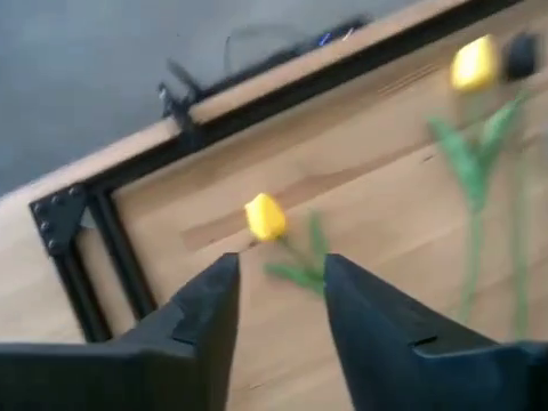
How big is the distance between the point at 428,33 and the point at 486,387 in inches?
16.66

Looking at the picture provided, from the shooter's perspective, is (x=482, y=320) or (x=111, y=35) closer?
(x=482, y=320)

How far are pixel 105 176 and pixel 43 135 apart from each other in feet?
3.663

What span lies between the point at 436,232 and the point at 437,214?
0.73 inches

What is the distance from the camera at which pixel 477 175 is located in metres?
0.382

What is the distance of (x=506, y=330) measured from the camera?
374 millimetres

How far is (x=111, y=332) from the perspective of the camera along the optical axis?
36.2 centimetres

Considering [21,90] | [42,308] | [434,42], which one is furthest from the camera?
[21,90]

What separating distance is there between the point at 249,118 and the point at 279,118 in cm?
3.2

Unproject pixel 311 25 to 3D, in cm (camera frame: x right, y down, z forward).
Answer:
(12.7, -62.6, 129.8)

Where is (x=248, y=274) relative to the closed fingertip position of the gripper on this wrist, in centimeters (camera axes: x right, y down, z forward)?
(-3.0, 5.1, 26.9)

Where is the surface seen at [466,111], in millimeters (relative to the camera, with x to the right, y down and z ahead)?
(198, -97, 393)

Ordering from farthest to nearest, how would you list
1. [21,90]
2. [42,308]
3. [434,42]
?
[21,90] → [434,42] → [42,308]

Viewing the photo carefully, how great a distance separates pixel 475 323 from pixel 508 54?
0.887 ft

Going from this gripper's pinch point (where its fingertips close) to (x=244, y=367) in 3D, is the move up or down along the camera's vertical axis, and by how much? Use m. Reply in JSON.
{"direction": "down", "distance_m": 0.143}

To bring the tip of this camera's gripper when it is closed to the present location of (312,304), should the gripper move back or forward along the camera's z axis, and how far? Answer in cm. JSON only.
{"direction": "forward", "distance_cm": 26.6}

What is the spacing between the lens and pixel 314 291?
14.85 inches

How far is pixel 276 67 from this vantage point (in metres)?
0.390

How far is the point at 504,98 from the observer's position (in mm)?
392

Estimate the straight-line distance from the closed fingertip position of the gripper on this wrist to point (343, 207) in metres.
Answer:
0.283

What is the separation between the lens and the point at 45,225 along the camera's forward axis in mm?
355

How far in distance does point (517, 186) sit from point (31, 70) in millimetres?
1512

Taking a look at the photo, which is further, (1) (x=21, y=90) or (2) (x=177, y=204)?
(1) (x=21, y=90)

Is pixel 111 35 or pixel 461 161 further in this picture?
pixel 111 35

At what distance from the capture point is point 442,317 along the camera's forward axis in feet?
0.231

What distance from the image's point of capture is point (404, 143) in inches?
15.35

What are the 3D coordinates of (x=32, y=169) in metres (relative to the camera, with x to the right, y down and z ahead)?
(-0.851, -0.127, 1.248)
